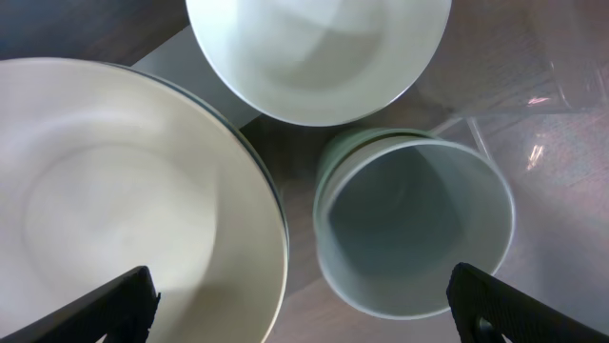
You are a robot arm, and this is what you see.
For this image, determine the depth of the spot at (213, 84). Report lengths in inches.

8.0 inches

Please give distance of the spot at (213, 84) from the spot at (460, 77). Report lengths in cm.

17.2 centimetres

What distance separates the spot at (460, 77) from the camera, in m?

0.218 metres

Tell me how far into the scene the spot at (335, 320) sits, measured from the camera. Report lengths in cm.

26.2 centimetres

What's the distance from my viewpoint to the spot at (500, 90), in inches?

8.8 inches

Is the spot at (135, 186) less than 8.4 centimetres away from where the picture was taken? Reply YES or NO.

NO

